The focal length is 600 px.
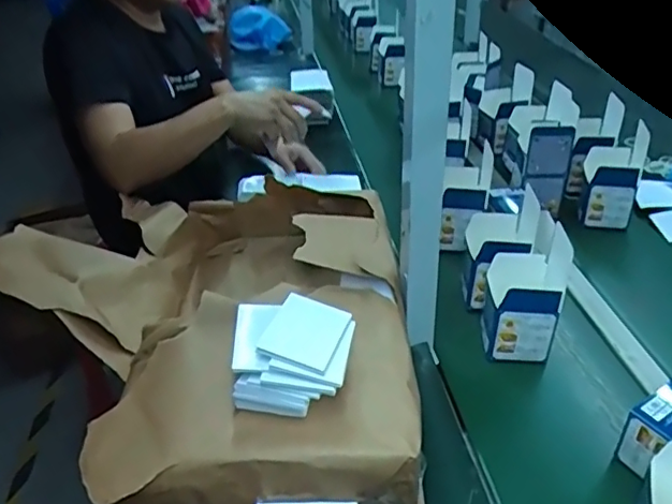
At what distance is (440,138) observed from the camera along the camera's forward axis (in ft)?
2.160

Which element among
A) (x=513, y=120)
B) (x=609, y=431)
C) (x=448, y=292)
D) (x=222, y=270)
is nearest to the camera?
(x=609, y=431)

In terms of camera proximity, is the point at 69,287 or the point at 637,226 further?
the point at 637,226

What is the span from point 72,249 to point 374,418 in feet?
1.739

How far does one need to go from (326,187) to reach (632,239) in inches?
21.02

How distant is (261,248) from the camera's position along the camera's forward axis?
99.7cm

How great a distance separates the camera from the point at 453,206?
963 mm

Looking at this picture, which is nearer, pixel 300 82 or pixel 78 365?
pixel 300 82

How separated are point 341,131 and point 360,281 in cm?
70.8

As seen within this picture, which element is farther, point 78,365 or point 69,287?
point 78,365

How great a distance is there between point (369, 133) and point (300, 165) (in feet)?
2.096

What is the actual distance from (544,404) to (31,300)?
66.4 centimetres

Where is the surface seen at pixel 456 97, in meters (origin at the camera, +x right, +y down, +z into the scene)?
(0.247, -0.317, 1.224)

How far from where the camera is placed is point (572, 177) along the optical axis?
1.094 m

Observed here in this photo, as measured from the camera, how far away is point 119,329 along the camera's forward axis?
0.807 meters

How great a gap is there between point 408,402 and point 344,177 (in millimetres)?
494

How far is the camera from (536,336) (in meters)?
0.777

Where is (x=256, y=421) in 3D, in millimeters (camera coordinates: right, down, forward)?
(-84, 179, 632)

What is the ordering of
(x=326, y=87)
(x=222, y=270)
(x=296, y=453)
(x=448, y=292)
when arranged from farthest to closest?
(x=326, y=87) → (x=222, y=270) → (x=448, y=292) → (x=296, y=453)

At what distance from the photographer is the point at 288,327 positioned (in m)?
0.632

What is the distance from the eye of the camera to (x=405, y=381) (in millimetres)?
644

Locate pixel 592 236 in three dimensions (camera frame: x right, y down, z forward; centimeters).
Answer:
(45.4, -2.8, 106.3)

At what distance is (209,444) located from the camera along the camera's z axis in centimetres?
58.6
